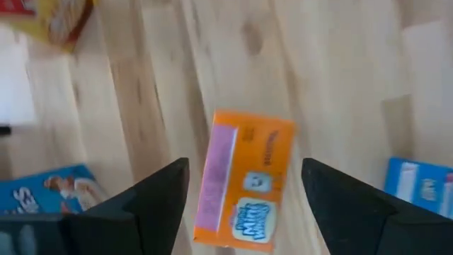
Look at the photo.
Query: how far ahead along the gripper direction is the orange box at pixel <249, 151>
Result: 12mm
